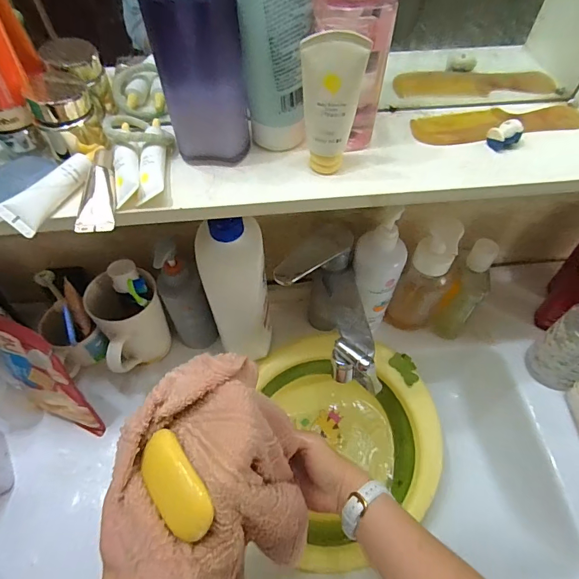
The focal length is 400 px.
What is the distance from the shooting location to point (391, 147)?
13.70 inches

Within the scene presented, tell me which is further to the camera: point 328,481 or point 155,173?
point 328,481

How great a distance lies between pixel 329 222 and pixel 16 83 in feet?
1.115

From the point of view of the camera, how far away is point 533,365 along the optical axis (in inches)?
21.65

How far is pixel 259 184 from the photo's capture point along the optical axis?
33.0cm

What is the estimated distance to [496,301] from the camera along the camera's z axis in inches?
25.07

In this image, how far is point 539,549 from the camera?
0.506 metres

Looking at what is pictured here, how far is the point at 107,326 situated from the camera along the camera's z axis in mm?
483

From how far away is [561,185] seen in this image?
0.327 m

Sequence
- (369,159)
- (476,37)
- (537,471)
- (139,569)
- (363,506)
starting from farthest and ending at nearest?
(476,37) → (537,471) → (363,506) → (369,159) → (139,569)

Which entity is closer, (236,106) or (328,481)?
(236,106)

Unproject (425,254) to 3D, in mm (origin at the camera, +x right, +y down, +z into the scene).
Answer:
(165, -42, 485)

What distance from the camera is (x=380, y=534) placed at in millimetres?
362

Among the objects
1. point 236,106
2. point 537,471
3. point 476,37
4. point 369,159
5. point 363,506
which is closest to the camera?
point 236,106

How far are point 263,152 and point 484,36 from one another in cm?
45.0

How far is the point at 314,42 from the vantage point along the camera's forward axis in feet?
0.849

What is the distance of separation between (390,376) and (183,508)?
14.23 inches

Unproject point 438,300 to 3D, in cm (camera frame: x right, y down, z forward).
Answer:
(20.1, 1.5, 54.0)

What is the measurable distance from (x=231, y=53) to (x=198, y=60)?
0.024 m

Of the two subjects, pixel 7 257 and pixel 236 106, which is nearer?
pixel 236 106

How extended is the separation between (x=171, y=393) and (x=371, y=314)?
1.043 ft

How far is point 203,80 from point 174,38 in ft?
0.099

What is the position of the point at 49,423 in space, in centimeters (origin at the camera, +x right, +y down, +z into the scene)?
(-31.2, 17.4, 51.9)
